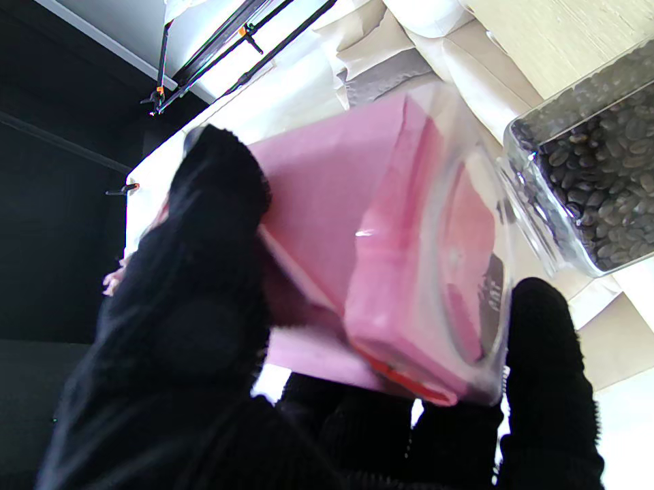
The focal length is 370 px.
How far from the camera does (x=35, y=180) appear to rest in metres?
2.46

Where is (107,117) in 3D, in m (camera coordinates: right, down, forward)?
(-1.690, -0.990, 3.031)

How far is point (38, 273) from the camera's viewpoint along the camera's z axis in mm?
2265

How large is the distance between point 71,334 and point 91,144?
4.641 ft

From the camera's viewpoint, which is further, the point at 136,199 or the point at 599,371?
the point at 136,199

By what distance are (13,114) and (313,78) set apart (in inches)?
95.87

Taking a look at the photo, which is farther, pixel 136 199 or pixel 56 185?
pixel 56 185

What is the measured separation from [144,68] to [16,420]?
258.3 cm

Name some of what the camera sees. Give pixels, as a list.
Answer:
- pink jar (375,238)

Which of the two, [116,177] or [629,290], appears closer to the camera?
[629,290]

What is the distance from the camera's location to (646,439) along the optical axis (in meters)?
0.39

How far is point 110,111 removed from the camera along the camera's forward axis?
9.943ft

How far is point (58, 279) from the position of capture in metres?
2.34

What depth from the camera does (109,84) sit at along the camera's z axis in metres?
3.07

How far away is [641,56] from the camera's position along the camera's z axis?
0.650 feet

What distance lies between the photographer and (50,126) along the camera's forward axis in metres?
2.65

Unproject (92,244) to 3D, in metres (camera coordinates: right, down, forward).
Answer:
(-1.555, 0.000, 2.602)

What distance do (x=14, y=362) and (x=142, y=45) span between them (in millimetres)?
2321
